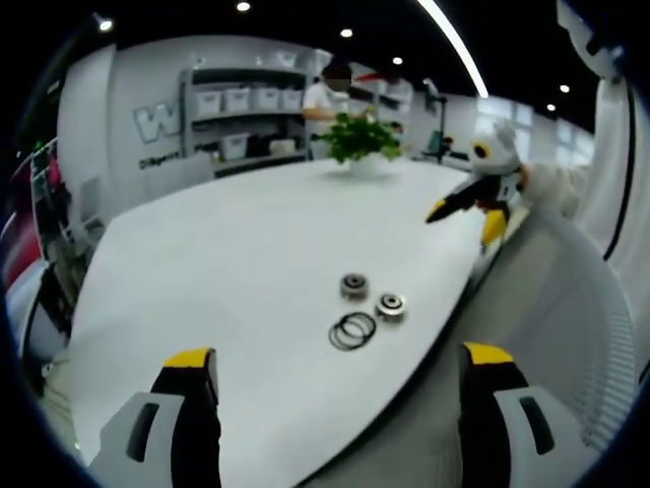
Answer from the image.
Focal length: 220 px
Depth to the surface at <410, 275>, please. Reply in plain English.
Somewhere near 34.7 centimeters.
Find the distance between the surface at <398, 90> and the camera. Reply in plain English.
Somewhere near 315.9 centimeters.
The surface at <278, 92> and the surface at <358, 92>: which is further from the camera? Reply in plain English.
The surface at <358, 92>.
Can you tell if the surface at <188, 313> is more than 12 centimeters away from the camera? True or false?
true
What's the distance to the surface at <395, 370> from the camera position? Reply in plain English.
20.1 centimeters.
